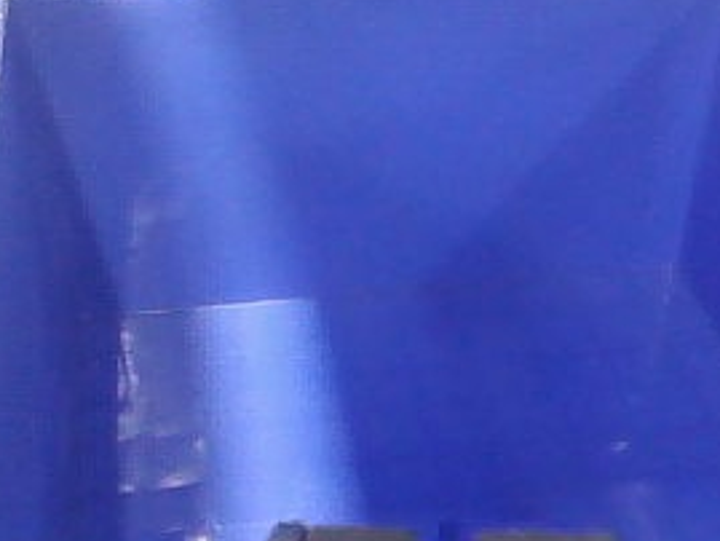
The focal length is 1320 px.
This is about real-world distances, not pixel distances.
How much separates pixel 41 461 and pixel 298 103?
21.0cm

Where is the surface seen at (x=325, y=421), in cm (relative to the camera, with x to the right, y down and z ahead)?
(-1.5, 6.6, 57.4)

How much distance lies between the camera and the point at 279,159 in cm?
60.6

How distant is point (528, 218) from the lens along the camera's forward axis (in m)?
0.643

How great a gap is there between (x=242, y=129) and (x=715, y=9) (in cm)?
22.0

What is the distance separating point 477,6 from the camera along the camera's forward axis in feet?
1.912

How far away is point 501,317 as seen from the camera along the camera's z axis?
0.639 meters

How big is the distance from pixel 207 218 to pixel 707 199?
23.6 centimetres

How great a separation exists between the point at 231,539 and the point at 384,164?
0.194 metres

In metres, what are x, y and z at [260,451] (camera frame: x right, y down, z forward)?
(-0.042, 0.077, 0.559)

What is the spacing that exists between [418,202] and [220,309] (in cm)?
10.9

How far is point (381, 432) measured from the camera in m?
0.569

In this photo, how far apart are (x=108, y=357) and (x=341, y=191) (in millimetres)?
132

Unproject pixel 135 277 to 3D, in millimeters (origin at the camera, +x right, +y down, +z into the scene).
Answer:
(-105, 3, 625)

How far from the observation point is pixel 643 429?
1.872ft

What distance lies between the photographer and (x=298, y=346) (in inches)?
24.36

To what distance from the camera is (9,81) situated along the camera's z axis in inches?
20.20

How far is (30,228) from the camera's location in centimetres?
49.8
